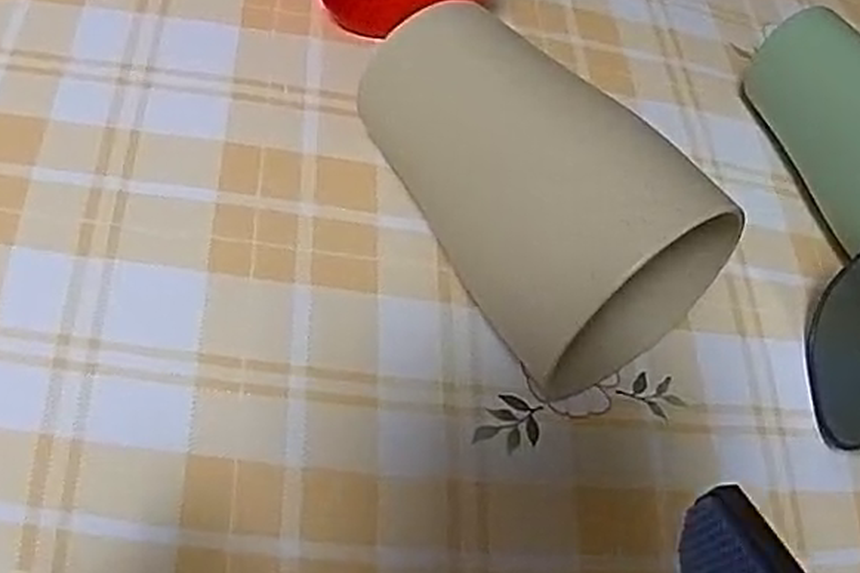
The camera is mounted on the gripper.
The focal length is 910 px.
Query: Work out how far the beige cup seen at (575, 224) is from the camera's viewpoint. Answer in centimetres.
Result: About 21 cm.
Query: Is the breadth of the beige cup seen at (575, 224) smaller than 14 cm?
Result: Yes.
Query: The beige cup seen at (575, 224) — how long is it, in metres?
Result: About 0.12 m.
